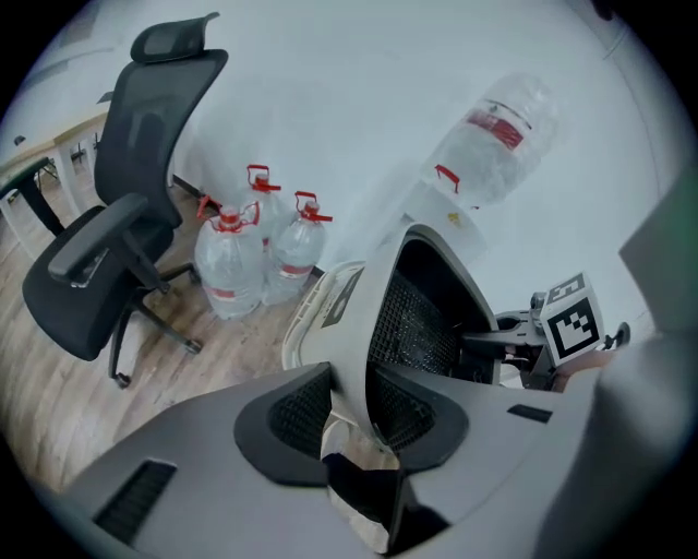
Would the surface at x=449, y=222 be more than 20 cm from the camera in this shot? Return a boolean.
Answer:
true
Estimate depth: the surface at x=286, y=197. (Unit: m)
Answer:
0.677
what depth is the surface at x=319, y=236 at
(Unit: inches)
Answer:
28.7
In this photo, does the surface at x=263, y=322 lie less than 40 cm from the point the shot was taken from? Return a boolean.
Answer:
false
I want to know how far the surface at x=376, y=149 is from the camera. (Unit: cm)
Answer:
55.2
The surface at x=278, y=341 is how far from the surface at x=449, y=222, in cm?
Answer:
85.4
